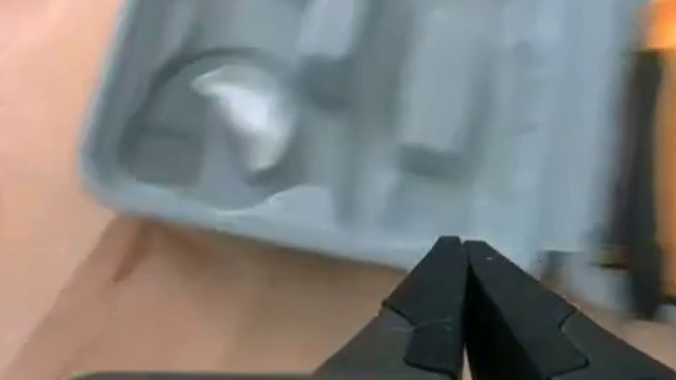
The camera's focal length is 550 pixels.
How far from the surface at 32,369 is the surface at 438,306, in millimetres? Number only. 123
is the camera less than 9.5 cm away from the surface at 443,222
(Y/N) N.
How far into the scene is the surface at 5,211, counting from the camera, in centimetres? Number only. 15.5
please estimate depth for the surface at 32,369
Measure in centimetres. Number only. 15.2
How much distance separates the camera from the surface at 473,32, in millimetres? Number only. 179
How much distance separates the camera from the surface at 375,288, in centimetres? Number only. 17.1
